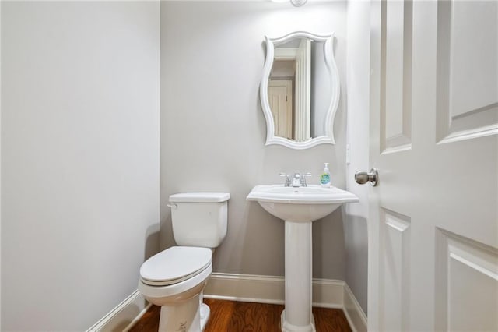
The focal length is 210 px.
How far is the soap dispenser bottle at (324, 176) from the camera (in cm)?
146.7
